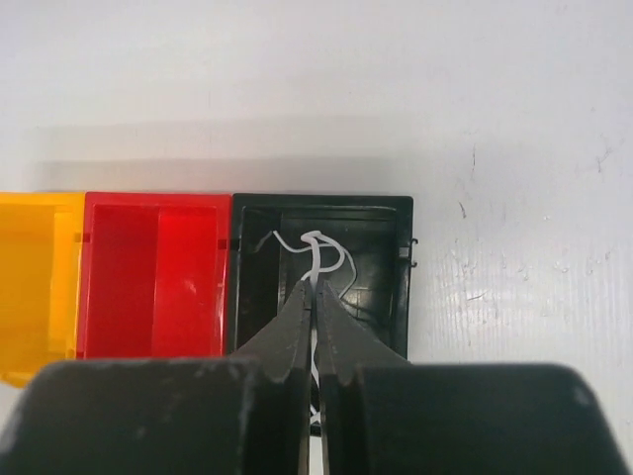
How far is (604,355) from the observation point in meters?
0.278

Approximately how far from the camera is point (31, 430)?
0.100ft

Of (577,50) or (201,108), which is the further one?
(201,108)

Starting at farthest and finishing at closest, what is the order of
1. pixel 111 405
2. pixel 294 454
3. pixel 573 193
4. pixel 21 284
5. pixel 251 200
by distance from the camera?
pixel 21 284
pixel 573 193
pixel 251 200
pixel 294 454
pixel 111 405

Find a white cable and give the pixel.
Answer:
[321, 248]

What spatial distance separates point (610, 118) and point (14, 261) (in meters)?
0.511

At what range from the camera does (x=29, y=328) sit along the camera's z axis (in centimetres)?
36.3

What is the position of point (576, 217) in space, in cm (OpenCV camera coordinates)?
(19.3, -1.9, 28.6)

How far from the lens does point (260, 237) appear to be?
0.950ft

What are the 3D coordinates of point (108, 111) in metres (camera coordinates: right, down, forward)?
(-0.209, -0.131, 0.382)

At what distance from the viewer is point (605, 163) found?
0.282 metres

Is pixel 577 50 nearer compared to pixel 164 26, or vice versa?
pixel 577 50

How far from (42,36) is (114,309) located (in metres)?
0.316

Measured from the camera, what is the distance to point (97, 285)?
0.293 meters

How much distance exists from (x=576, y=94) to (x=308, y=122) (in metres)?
0.209

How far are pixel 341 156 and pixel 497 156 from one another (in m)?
0.123

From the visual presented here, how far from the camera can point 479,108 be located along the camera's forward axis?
0.995 ft

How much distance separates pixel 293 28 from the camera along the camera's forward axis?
34.1 centimetres
